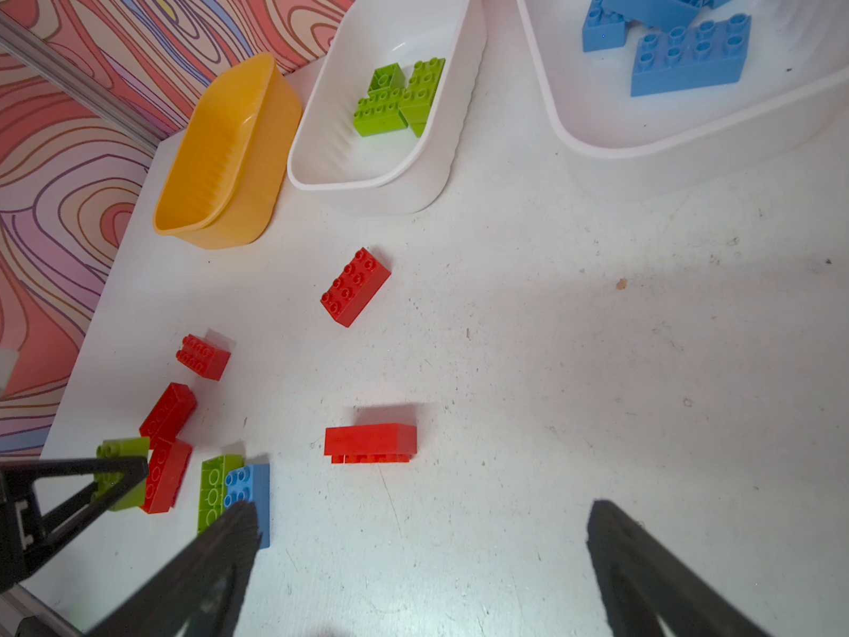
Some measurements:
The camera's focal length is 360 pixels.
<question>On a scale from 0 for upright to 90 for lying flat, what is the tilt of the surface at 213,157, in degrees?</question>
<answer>8</answer>
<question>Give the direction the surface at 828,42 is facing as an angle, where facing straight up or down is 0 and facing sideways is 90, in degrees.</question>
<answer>81</answer>
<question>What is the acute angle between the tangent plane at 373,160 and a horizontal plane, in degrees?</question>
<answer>1</answer>
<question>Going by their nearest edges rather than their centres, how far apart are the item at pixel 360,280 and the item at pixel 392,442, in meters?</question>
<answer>0.09</answer>
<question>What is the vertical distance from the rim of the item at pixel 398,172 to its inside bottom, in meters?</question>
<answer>0.06</answer>
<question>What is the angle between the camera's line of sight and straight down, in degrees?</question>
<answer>33</answer>
